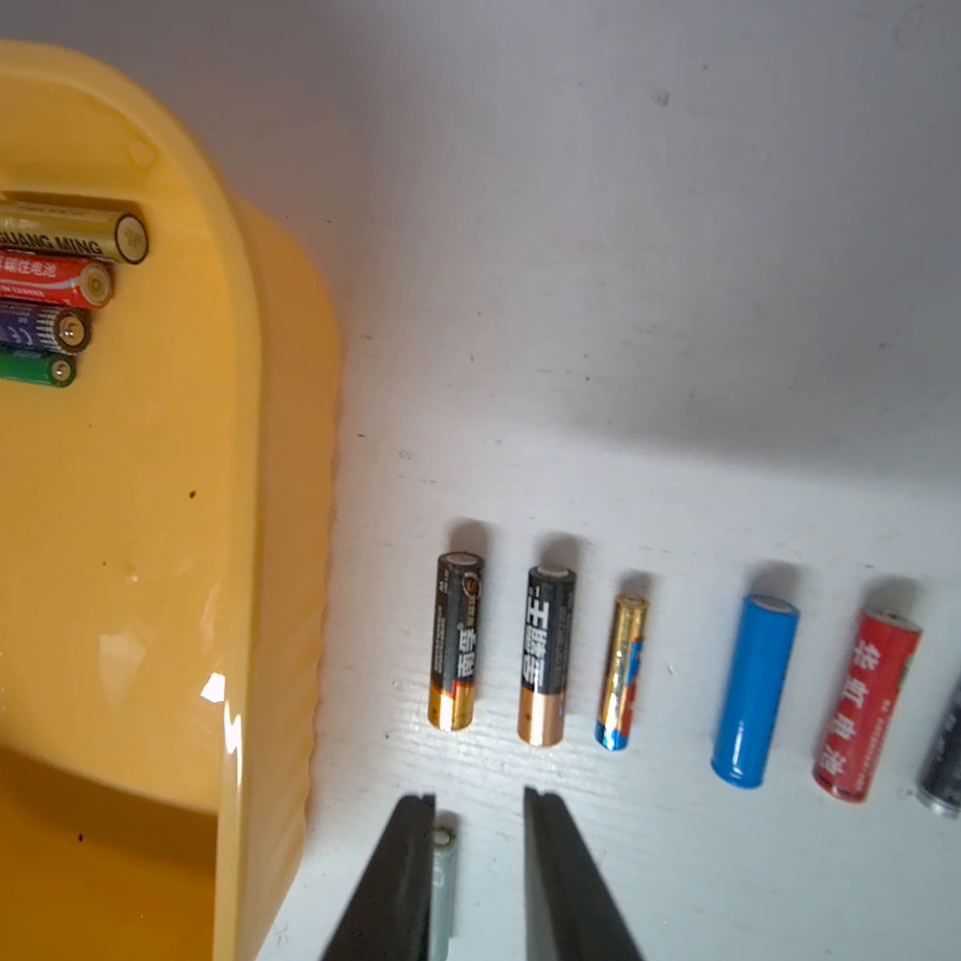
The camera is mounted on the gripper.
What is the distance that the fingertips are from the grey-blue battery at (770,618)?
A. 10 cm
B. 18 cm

A

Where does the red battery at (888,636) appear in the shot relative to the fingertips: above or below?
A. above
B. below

A

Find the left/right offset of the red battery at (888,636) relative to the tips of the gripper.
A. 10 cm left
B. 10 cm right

B

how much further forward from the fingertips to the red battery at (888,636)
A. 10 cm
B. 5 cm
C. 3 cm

B

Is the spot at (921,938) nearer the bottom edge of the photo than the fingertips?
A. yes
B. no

A

